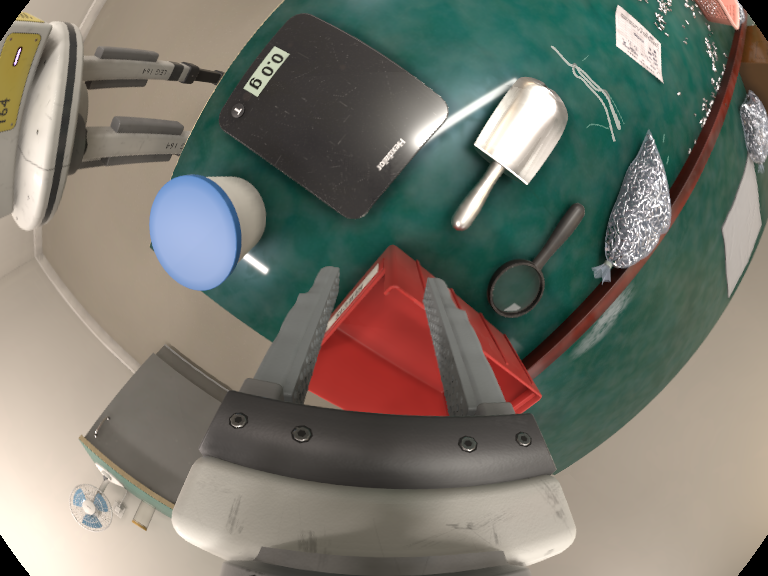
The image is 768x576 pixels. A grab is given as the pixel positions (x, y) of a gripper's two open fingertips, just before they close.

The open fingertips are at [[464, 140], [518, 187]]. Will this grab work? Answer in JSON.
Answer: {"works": true}

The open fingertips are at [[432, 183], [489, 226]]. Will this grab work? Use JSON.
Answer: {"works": false, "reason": "off_balance"}

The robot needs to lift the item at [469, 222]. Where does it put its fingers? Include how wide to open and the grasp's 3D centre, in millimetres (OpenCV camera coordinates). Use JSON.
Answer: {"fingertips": [[464, 136], [520, 188]], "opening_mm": 89, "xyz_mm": [124, -141, 270]}

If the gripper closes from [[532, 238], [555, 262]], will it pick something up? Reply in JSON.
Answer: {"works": true}

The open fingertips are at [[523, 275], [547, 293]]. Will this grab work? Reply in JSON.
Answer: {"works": false, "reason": "finger_hits_object"}

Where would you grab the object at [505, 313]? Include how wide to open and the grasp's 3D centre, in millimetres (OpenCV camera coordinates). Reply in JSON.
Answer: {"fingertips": [[531, 247], [548, 275]], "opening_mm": 54, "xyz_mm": [209, -35, 326]}

